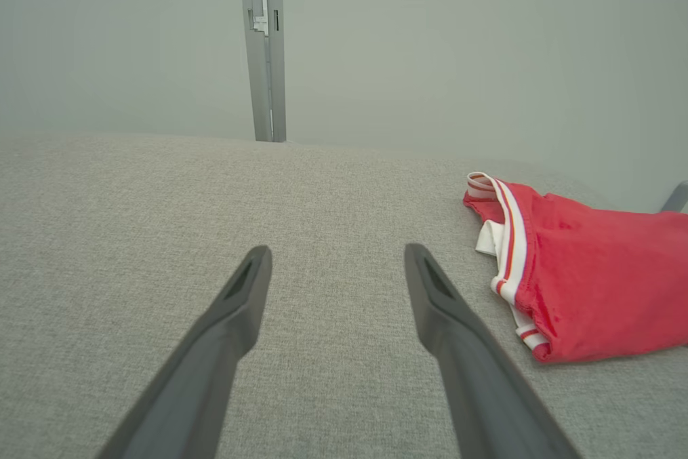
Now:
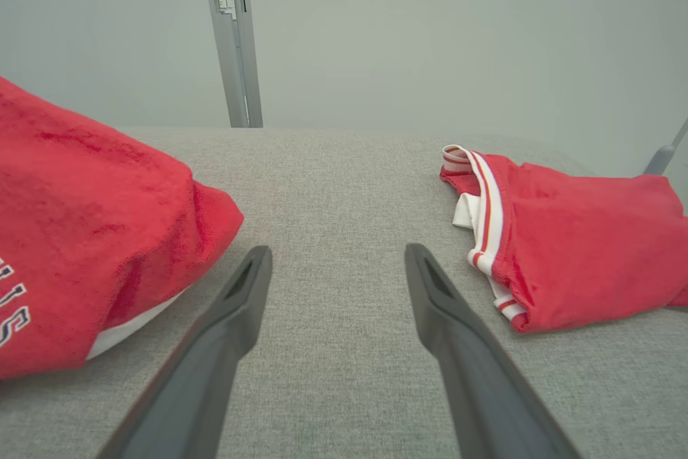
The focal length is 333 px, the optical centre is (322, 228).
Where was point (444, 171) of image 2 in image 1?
[468, 196]
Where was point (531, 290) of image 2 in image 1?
[554, 321]
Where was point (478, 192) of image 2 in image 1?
[502, 220]
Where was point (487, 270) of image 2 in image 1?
[510, 298]
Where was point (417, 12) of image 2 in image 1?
[444, 38]
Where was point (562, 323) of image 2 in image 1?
[583, 356]
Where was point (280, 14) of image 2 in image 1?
[310, 34]
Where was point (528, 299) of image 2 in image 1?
[550, 329]
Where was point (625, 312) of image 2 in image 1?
[646, 348]
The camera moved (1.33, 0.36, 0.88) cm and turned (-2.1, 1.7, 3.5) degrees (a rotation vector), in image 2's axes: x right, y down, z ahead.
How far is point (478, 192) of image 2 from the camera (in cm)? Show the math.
In image 1: (502, 220)
Lens distortion: small
Without the rotation = (502, 220) rotated by (2.1, -1.7, -3.5) degrees = (489, 197)
Disparity in x = 489 - 478 = 11 px
Pixels from centre = 489 - 322 = 167 px
Depth = (focal length · move right - pixels from centre · move ahead) / disparity = (333 · 1.33 - 167 · 0.88) / 11 = (442.89 - 146.96) / 11 = 295.93 / 11 = 26.9 cm
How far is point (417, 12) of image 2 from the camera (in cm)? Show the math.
In image 1: (444, 38)
Lens distortion: small
Without the rotation = (444, 38) rotated by (2.1, -1.7, -3.5) degrees = (423, 17)
Disparity in x = 423 - 417 = 6 px, too small to triangulate
Estimated depth ≈ 57.6 cm
